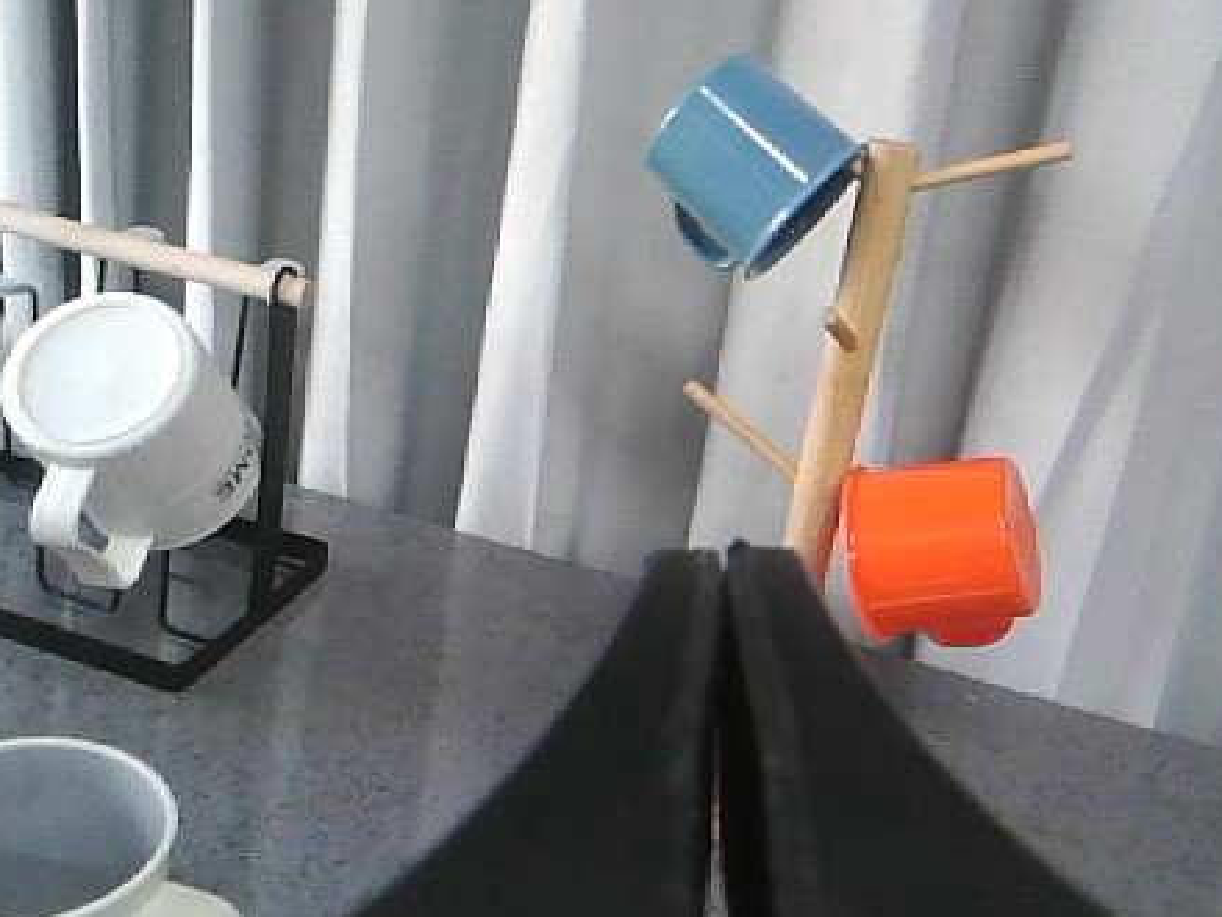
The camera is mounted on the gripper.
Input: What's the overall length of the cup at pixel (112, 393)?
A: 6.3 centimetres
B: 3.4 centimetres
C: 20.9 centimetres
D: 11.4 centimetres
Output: D
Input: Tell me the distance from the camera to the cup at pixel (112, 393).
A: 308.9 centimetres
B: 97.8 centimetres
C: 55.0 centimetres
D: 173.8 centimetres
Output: C
